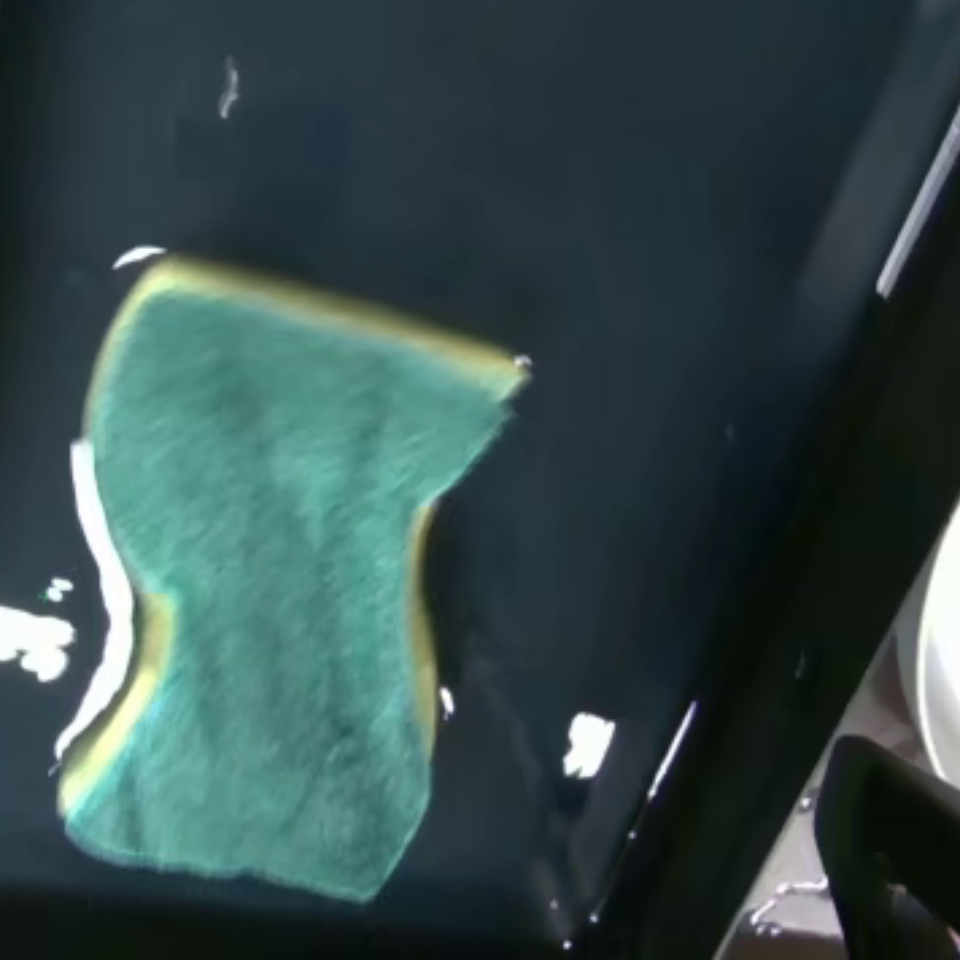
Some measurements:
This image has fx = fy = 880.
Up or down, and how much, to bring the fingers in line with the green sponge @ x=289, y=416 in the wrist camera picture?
up by 1.9 cm

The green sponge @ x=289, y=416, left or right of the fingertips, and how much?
left by 1.6 cm

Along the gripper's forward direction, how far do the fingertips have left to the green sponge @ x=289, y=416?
6.0 cm

